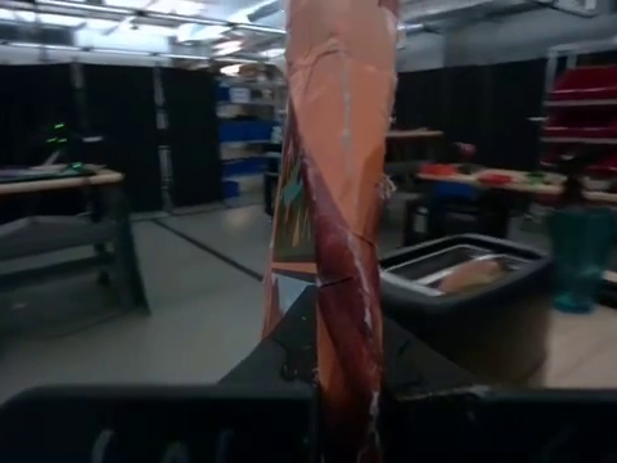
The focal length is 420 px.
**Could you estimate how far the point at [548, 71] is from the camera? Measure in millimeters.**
about 3696 mm

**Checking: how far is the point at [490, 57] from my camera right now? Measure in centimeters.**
about 435.0 cm

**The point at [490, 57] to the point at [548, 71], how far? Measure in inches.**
about 31.4 in

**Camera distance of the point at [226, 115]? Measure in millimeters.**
about 5277 mm

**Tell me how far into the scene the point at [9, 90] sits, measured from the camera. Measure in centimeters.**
about 341.5 cm

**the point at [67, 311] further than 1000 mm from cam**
yes

